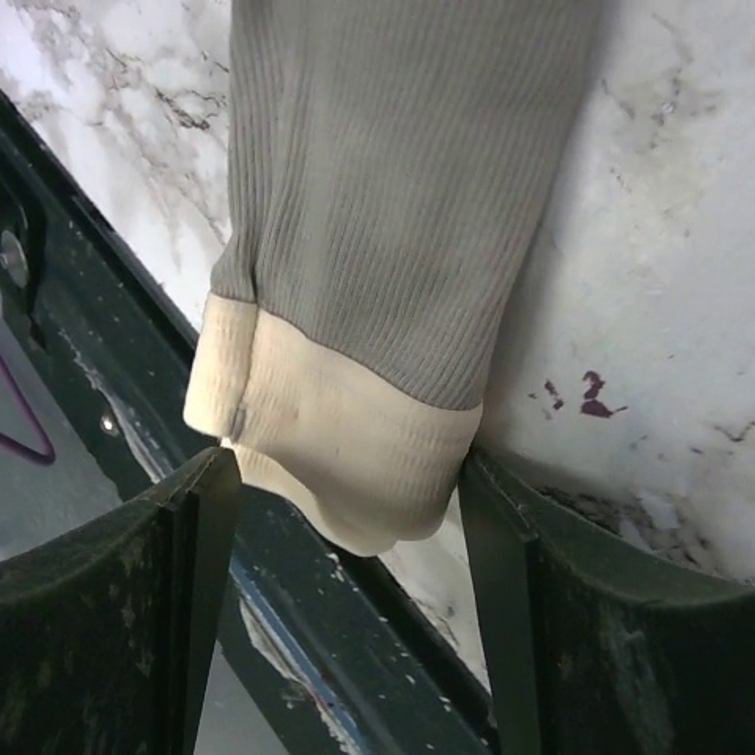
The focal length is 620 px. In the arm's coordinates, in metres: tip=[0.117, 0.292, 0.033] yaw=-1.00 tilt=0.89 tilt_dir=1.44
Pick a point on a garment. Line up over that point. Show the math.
Garment: pixel (401, 126)
Going straight down, the gripper lands at: (348, 462)
Gap right in the picture ≈ 0.015 m
Gap up in the picture ≈ 0.075 m
Picture right, in the arm's axes = (cos(yaw), sin(yaw)) = (cos(-1.00), sin(-1.00)) = (0.540, -0.841)
Picture up, in the arm's axes = (-sin(yaw), cos(yaw)) = (0.841, 0.540)
Move = gap right · picture right + gap up · picture up = 0.015 · (0.540, -0.841) + 0.075 · (0.841, 0.540) = (0.071, 0.028) m
New position = tip + move = (0.117, 0.292) + (0.071, 0.028) = (0.188, 0.320) m
Length of the move = √(0.071² + 0.028²) = 0.076 m
Already lined up (within 0.02 m)? 0.076 ≥ 0.02, so no
